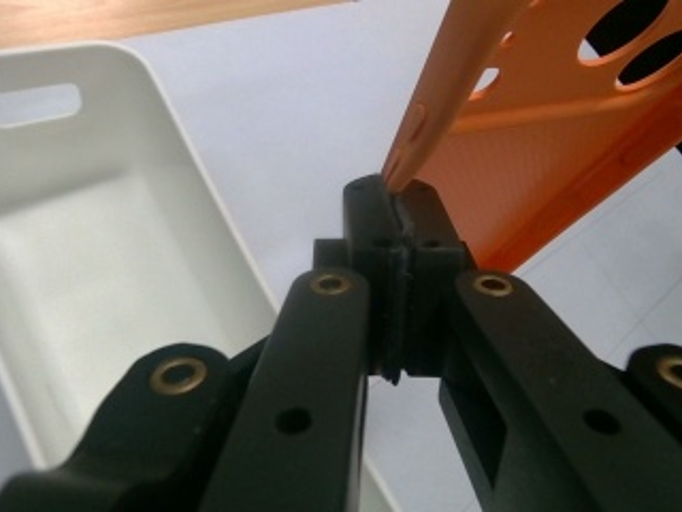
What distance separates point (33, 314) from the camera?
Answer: roughly 9.5 inches
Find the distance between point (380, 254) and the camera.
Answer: roughly 3.5 inches
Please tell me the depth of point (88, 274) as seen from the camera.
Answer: roughly 10.2 inches
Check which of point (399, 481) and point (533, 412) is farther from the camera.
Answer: point (399, 481)
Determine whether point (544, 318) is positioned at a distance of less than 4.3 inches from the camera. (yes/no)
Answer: yes
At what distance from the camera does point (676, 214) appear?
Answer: roughly 18.9 inches
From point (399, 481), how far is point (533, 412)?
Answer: roughly 9.7 inches
